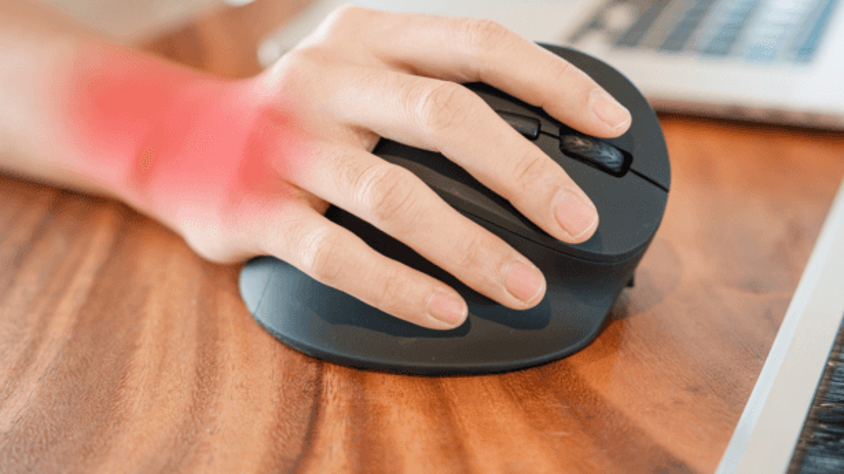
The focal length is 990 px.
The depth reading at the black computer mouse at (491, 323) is twenty-five centimetres.
